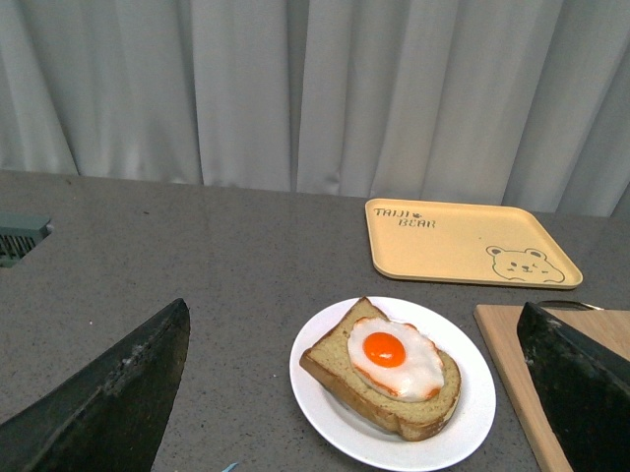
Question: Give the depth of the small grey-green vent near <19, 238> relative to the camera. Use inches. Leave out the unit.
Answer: 24.2

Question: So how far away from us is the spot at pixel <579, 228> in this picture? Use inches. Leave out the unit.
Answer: 28.1

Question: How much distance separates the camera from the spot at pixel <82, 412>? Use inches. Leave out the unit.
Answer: 2.4

